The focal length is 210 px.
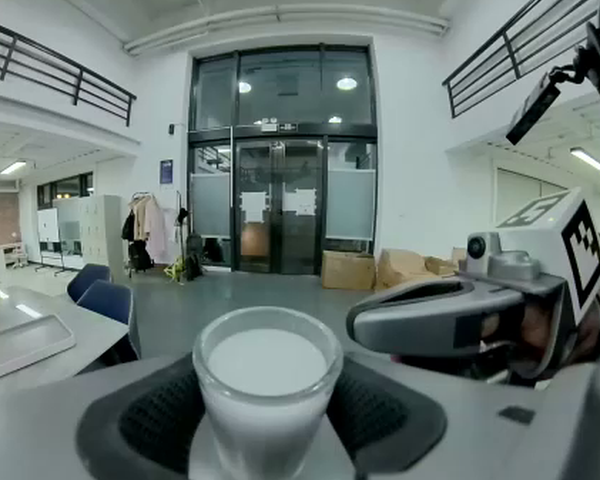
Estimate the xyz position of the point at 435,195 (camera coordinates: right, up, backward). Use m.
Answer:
(2.399, 0.783, -3.566)

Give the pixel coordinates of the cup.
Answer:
(267, 381)

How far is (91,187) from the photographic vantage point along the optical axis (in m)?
3.855

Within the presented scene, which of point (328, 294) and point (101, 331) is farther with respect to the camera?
point (328, 294)

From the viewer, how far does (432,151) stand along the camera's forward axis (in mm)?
3480

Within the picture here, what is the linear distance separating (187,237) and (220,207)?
84.3cm

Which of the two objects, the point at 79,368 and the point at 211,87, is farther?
the point at 211,87

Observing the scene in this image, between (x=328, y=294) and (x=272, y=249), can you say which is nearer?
(x=328, y=294)

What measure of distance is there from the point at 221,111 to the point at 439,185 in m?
4.296

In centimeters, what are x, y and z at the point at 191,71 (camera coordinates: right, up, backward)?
(-210.6, 356.8, -348.5)

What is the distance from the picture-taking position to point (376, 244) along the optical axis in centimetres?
379.7

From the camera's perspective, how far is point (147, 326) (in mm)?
1796

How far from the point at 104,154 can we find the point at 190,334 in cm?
439.7

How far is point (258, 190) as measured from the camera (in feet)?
12.666

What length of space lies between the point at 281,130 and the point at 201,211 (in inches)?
84.37

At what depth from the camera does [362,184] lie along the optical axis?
386.7 cm

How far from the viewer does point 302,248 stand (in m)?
3.972

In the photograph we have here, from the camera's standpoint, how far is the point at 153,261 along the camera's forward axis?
3452 millimetres
